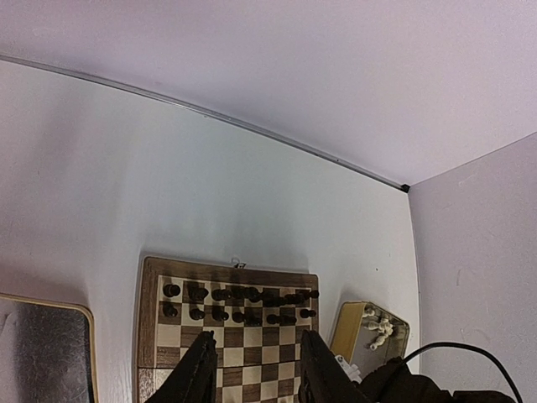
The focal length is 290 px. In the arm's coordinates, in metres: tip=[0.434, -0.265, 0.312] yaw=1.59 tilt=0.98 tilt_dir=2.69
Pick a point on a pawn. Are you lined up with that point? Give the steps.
Pawn: pixel (196, 315)
Where the gripper would land if lowered straight down: (129, 311)
Offset right in the picture: about 0.080 m
Offset up in the picture: about 0.002 m
Picture right, in the arm's axes = (cos(yaw), sin(yaw)) = (cos(1.59), sin(1.59)) = (-0.019, 1.000)
Picture up, in the arm's axes = (-sin(yaw), cos(yaw)) = (-1.000, -0.019)
Move = offset right * picture right + offset up * picture up = 0.080 * (-0.019, 1.000) + 0.002 * (-1.000, -0.019) = (-0.004, 0.080) m
Target = tip + move = (0.434, -0.265) + (-0.004, 0.080) = (0.430, -0.185) m
Length of the move = sqrt((-0.004)^2 + 0.080^2) = 0.080 m
Lined up (within 0.02 m)? 0.080 >= 0.02, so no
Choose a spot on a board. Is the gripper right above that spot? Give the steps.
Board: pixel (258, 369)
Where the gripper would land if lowered straight down: (129, 311)
Offset right in the picture: about 0.180 m
Offset up in the picture: about -0.079 m
Picture right, in the arm's axes = (cos(yaw), sin(yaw)) = (cos(1.59), sin(1.59)) = (-0.019, 1.000)
Picture up, in the arm's axes = (-sin(yaw), cos(yaw)) = (-1.000, -0.019)
Move = offset right * picture right + offset up * picture up = 0.180 * (-0.019, 1.000) + (-0.079) * (-1.000, -0.019) = (0.076, 0.182) m
Target = tip + move = (0.434, -0.265) + (0.076, 0.182) = (0.510, -0.083) m
Length of the move = sqrt(0.076^2 + 0.182^2) = 0.197 m
Lined up (within 0.02 m)? 0.197 >= 0.02, so no
